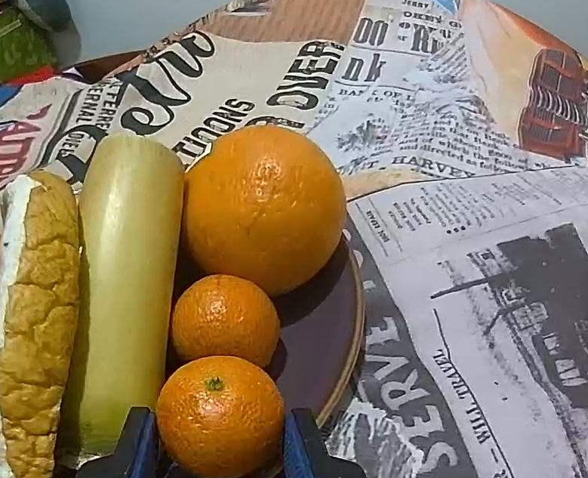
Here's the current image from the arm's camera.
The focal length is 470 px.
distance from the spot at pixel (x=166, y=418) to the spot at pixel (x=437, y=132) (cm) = 24.5
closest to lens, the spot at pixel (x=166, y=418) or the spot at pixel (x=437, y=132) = spot at pixel (x=166, y=418)
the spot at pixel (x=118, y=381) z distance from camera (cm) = 12.0
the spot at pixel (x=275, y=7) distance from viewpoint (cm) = 49.3
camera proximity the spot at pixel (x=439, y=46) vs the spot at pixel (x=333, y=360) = spot at pixel (x=333, y=360)
